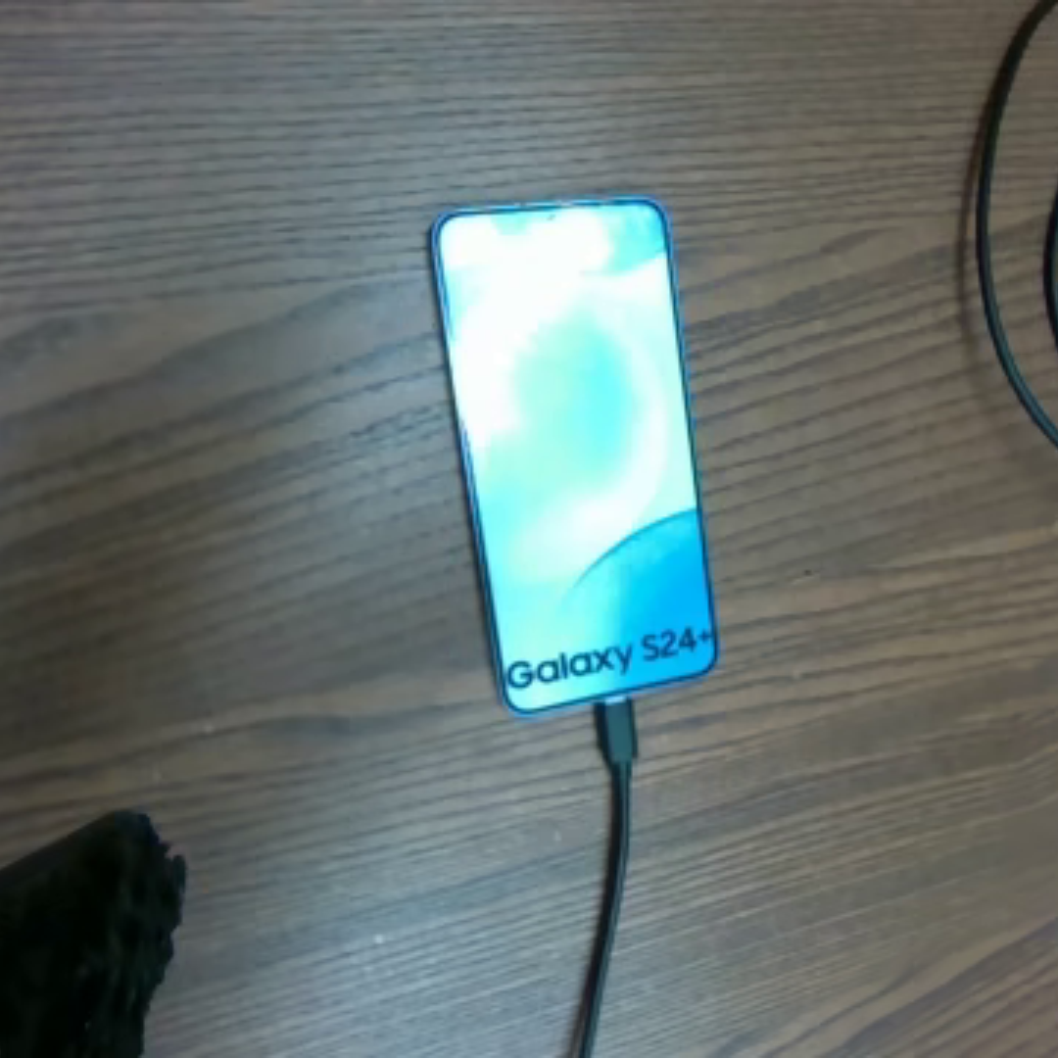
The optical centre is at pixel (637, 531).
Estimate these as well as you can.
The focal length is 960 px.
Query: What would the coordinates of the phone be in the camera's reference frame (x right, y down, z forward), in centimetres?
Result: (-2.4, -7.8, 29.7)
